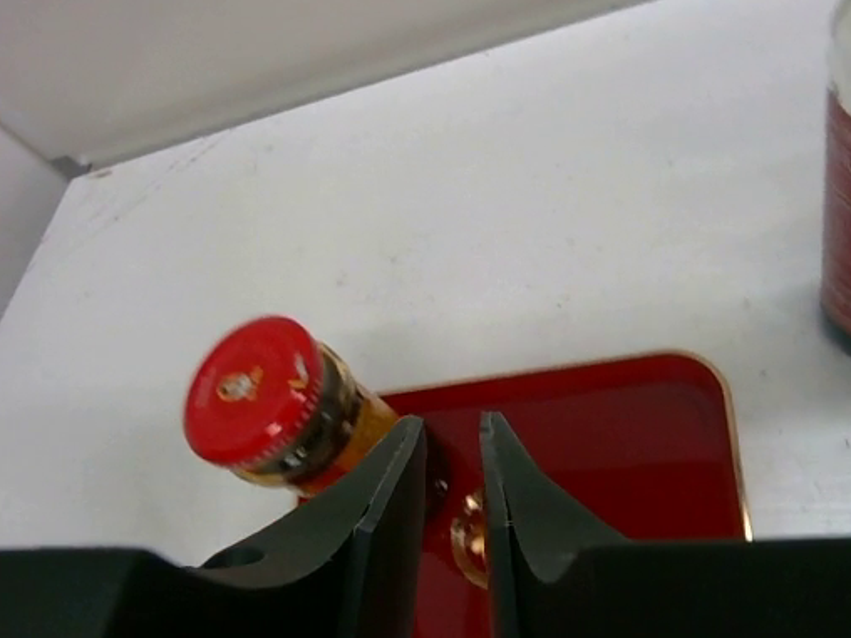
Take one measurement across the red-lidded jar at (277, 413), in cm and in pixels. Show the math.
Actual size ≈ 6.0 cm
Opposite edges: (226, 467), (334, 355)
Size in the image = sqrt((334 - 226)^2 + (467 - 355)^2) = 156 px
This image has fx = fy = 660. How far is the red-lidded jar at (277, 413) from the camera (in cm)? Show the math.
Distance from the camera = focal length * actual size / size in the image = 660 * 6.0 / 156 = 25.4 cm
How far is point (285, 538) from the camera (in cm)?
8.0
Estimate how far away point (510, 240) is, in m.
0.430
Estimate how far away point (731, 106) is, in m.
0.409
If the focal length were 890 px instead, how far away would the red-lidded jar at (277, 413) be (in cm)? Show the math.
Distance from the camera = focal length * actual size / size in the image = 890 * 6.0 / 156 = 34.2 cm
